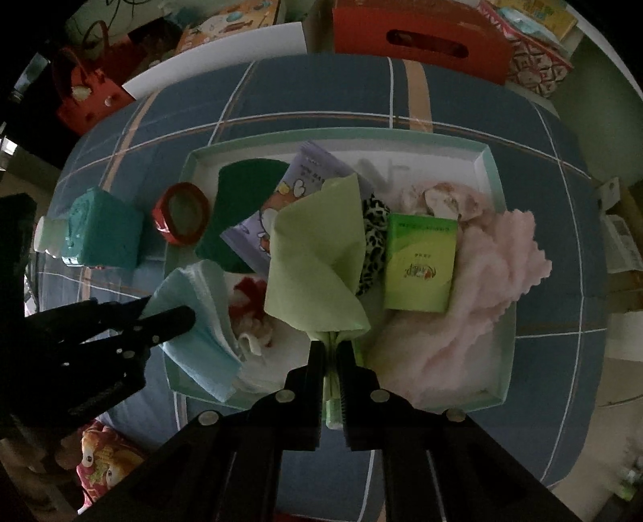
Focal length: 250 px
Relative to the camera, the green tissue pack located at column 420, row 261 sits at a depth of 14.8 cm.
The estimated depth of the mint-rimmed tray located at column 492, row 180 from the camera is 17.4 cm.
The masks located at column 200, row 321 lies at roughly 15.3 cm from the camera.
